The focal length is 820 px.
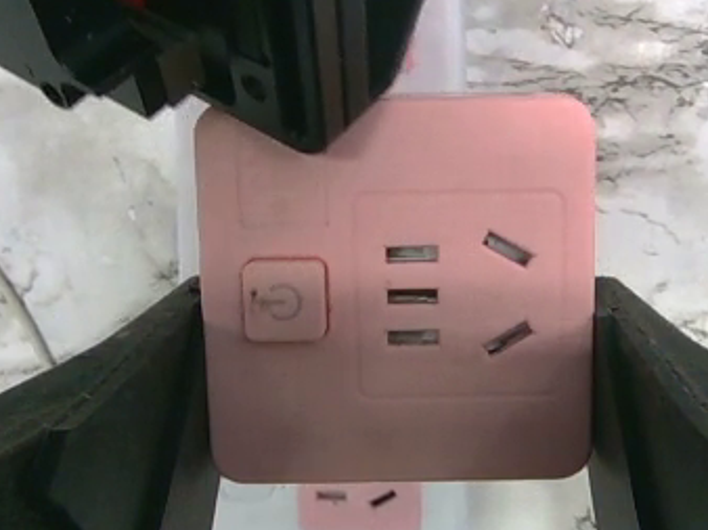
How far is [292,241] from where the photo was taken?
4.82 inches

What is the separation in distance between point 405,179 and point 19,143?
0.619 feet

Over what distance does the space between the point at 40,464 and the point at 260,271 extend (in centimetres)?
4.8

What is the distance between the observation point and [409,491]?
229 millimetres

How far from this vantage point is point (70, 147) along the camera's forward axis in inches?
10.45

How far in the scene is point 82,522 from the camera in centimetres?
9.0

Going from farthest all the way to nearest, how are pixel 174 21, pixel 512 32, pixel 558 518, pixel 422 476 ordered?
1. pixel 558 518
2. pixel 512 32
3. pixel 422 476
4. pixel 174 21

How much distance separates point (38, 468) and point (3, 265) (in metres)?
0.212

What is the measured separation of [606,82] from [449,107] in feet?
0.444

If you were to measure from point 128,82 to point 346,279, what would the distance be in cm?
4.1

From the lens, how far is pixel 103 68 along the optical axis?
9.9cm

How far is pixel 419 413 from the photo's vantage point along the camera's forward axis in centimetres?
12.5

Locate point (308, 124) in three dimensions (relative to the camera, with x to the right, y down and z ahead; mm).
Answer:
(-6, -18, 107)

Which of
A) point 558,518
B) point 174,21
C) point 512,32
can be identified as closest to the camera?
point 174,21

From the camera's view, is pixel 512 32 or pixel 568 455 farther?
pixel 512 32

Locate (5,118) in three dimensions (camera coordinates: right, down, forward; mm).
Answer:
(-109, -47, 268)

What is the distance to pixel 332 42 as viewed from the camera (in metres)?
0.098

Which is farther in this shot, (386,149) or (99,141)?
(99,141)

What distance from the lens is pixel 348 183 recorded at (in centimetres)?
12.0

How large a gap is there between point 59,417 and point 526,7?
0.620ft

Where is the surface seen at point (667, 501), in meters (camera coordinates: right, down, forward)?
(0.036, 0.027, 0.092)

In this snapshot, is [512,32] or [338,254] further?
[512,32]

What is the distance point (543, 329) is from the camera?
0.121m
